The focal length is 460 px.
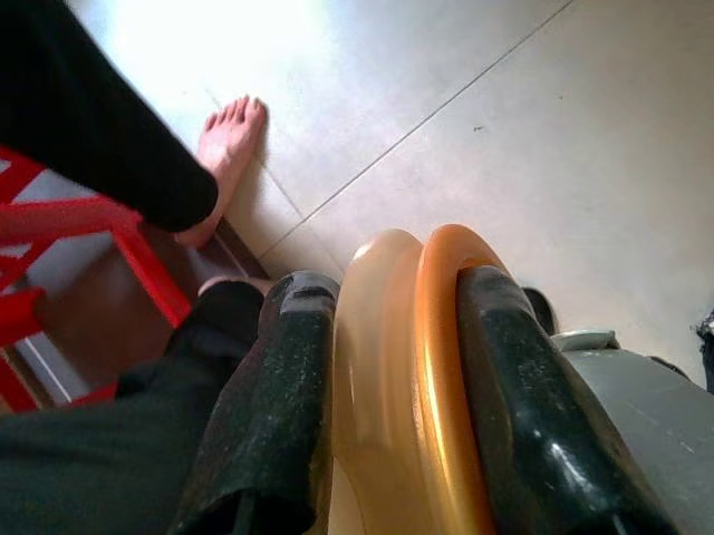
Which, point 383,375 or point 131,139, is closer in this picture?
point 383,375

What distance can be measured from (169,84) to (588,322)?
28.13 inches

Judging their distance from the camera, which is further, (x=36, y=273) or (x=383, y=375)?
(x=36, y=273)

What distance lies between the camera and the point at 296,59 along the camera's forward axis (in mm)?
653

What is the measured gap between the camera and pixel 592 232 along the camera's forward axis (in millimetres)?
593

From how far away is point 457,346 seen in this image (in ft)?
0.252

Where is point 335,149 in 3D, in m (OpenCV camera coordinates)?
(-0.035, -0.171, 0.656)

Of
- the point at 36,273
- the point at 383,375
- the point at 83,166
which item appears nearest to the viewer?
the point at 383,375

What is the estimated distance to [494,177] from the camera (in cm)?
61.2

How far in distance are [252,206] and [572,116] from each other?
0.468 meters

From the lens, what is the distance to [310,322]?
7.4 cm

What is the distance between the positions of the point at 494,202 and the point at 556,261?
11.5 cm

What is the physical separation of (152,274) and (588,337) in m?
0.569

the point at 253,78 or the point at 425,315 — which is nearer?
the point at 425,315

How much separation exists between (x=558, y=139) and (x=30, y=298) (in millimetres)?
874

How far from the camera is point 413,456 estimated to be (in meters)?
0.069

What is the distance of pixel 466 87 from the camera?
1.994ft

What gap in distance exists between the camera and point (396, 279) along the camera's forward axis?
0.095m

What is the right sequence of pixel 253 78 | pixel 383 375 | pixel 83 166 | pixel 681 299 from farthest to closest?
pixel 253 78, pixel 681 299, pixel 83 166, pixel 383 375

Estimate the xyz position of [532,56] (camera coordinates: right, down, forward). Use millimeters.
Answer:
(229, -278, 586)

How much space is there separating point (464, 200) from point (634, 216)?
21.8cm

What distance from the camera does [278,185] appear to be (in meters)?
0.680

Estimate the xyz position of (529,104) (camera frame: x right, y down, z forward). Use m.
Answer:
(0.226, -0.216, 0.592)
